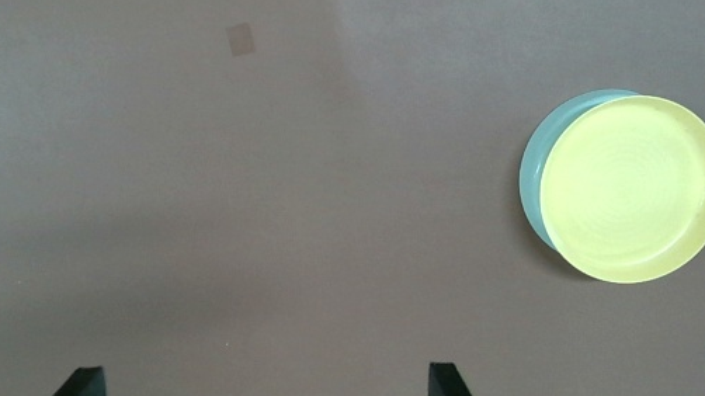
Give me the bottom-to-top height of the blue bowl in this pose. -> 23 millimeters
